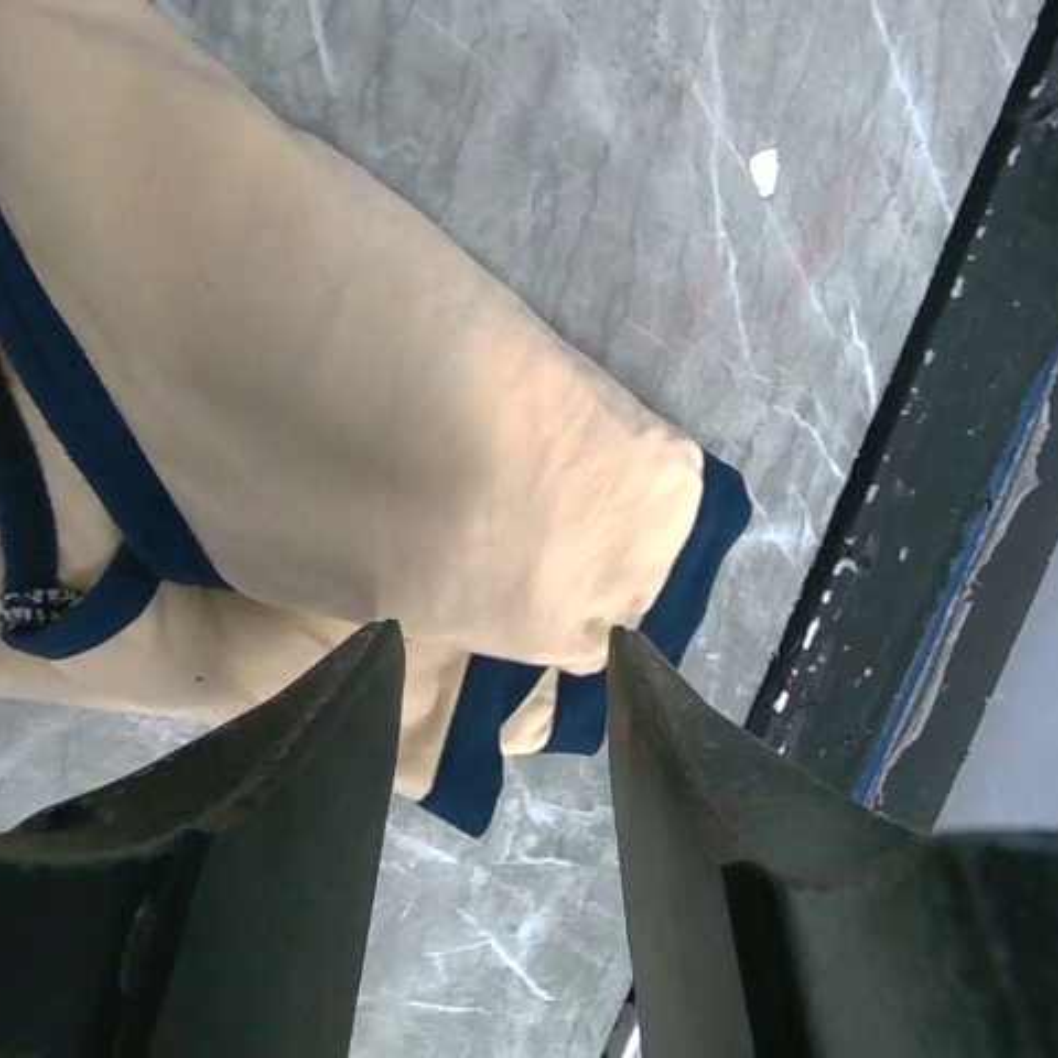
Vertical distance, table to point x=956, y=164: 0.0 cm
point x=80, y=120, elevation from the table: 1.7 cm
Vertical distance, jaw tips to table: 4.3 cm
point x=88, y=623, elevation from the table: 2.3 cm
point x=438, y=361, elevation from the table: 1.9 cm
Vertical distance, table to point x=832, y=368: 0.0 cm
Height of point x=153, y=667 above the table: 2.1 cm
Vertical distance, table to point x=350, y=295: 1.8 cm
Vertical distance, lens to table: 15.6 cm
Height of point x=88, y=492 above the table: 1.8 cm
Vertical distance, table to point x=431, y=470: 2.0 cm
